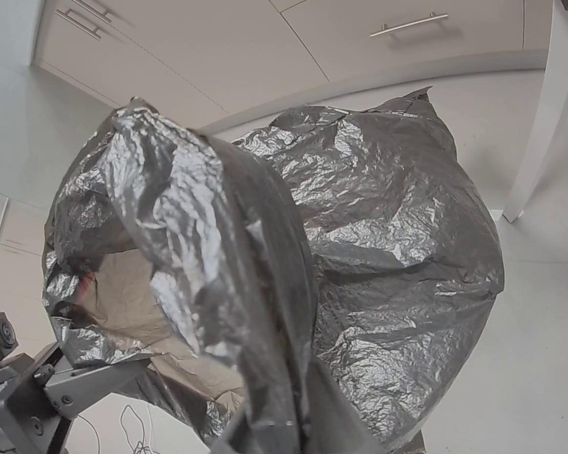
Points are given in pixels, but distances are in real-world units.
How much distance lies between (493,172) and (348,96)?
45.2cm

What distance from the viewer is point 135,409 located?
0.84 meters

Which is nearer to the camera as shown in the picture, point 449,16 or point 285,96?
point 449,16

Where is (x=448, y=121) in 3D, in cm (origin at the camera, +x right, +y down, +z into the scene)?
(38.0, -24.3, 49.3)

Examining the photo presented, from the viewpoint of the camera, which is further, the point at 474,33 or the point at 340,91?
the point at 340,91

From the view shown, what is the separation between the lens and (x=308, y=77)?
588 millimetres

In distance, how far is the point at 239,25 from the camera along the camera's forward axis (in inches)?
18.01

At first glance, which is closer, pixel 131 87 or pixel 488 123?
pixel 488 123

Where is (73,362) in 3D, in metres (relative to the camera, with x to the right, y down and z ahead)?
(-0.138, 0.089, 0.124)

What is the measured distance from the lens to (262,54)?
53.6 centimetres

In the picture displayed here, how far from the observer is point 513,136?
398 mm

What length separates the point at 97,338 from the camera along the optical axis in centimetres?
13.7

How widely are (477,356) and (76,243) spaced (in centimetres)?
55.9

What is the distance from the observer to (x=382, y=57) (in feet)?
1.55

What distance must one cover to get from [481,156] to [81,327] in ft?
2.17

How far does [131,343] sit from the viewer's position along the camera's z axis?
146 millimetres

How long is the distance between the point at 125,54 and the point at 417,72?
0.80 m

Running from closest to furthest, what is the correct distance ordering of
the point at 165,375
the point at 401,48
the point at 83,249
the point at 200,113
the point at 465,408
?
1. the point at 83,249
2. the point at 165,375
3. the point at 465,408
4. the point at 401,48
5. the point at 200,113

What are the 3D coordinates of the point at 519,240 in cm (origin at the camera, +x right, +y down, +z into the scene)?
(43.2, 2.6, 35.7)

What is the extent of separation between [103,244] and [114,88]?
904mm

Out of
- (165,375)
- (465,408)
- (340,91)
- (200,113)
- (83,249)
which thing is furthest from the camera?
(200,113)

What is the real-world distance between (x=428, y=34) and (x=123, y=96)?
3.113 feet

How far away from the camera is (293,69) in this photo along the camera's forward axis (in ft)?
1.86
